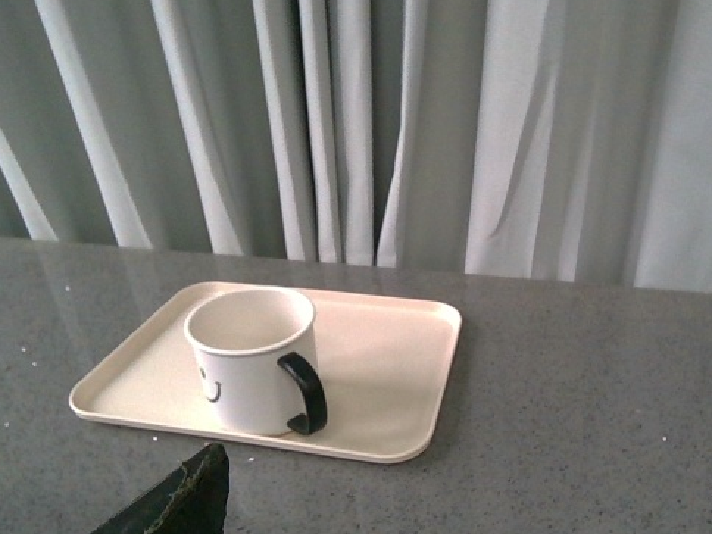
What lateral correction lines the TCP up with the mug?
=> Left 15.1 centimetres.
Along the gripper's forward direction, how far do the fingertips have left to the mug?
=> 34.1 centimetres.
